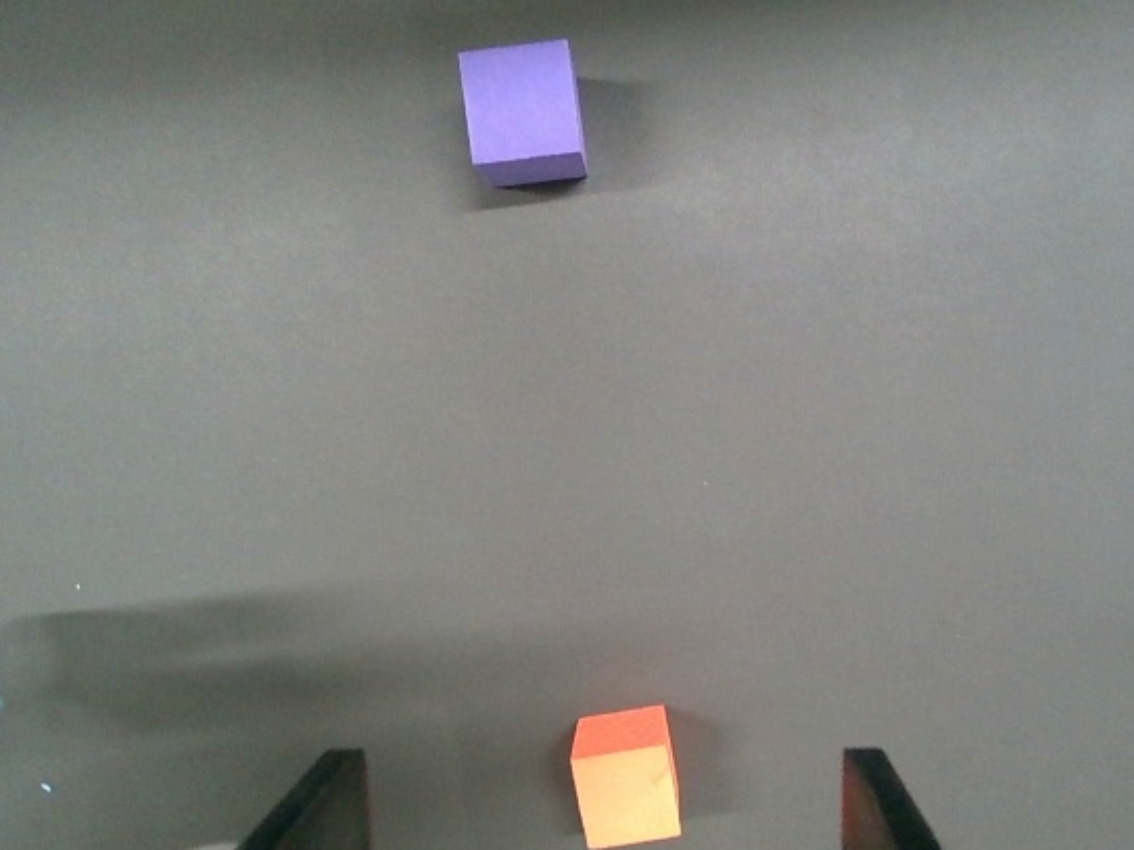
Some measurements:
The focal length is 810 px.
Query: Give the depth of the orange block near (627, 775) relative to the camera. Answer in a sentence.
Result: The camera is separated from the orange block near (627, 775) by 50.3 centimetres.
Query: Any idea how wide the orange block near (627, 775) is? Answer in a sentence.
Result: To grasp the orange block near (627, 775), the gripper must open about 6.5 centimetres.
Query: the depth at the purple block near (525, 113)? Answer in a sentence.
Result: The purple block near (525, 113) sits 44.8 centimetres from the camera.
